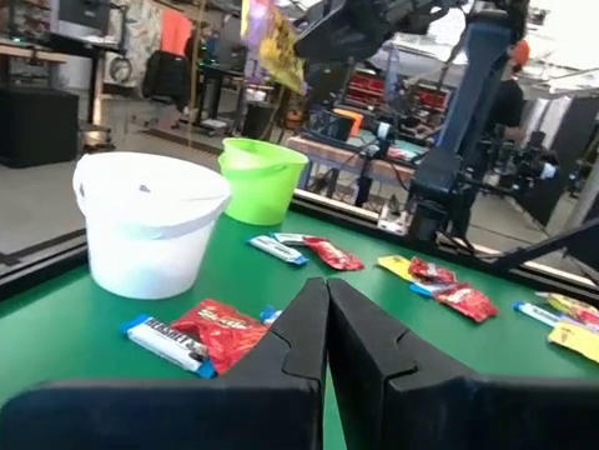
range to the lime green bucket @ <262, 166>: 0.628 m
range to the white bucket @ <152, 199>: 0.353 m
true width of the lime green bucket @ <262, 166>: 0.119 m
